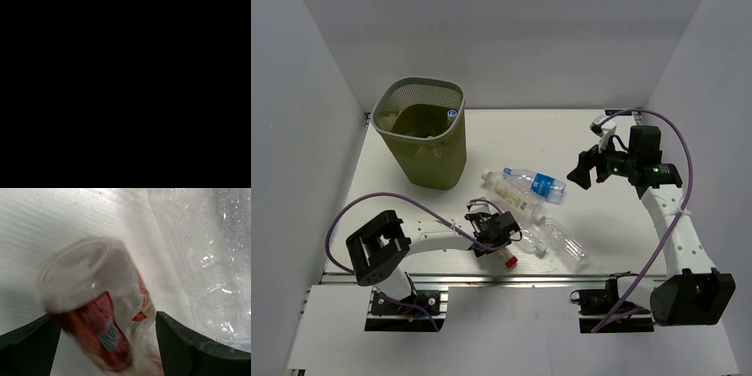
the depth at the red-labelled bottle at (101,296)? Reply in plain English. Answer: The camera depth at the red-labelled bottle at (101,296) is 12.1 cm.
Looking at this photo, what's the depth of pixel (36,348)? Reply in plain English. Answer: The distance from the camera to pixel (36,348) is 9.9 cm.
Need to know the nearer one: pixel (94,267) or pixel (210,235). Reply in plain English. Answer: The nearer to the camera, of pixel (94,267) and pixel (210,235), is pixel (94,267).
State how much farther from the camera pixel (213,320) is than pixel (118,235). Reply in plain English. Answer: The distance from the camera to pixel (213,320) minus the distance to pixel (118,235) comes out to 5.5 cm.
Depth reading at pixel (115,285)? Reply in plain English. Answer: In this image, the depth of pixel (115,285) is roughly 13.1 cm.
